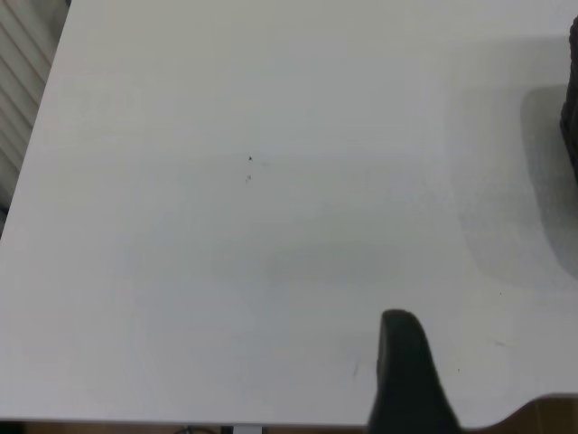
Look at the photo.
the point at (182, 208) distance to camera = 48.8 centimetres.
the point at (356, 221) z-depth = 47.4 centimetres.
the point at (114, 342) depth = 43.7 centimetres.
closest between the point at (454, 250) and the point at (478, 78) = The point at (454, 250).
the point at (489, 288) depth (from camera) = 44.1 centimetres.
